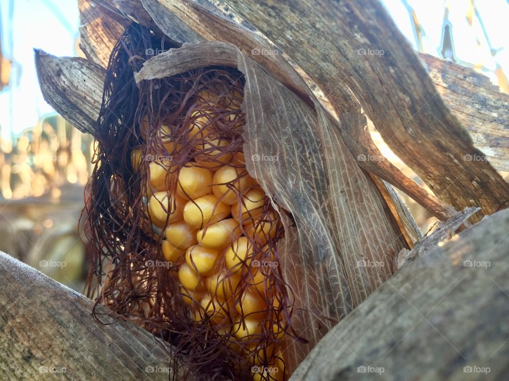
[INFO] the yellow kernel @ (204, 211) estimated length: 0.4 in
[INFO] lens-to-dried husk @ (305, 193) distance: 6.0 in
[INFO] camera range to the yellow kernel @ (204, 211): 6.1 in
